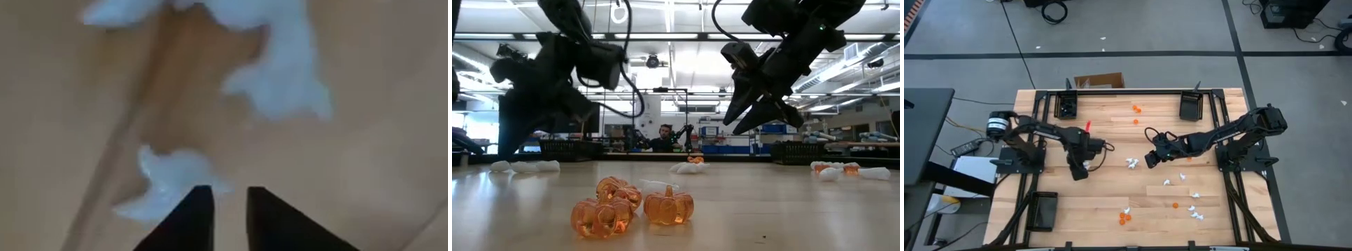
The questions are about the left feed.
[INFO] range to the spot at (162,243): 7.3 cm
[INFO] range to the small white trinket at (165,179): 12.2 cm
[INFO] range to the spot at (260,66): 11.1 cm
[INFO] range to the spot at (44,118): 10.5 cm
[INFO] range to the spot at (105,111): 10.8 cm
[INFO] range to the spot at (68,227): 12.8 cm
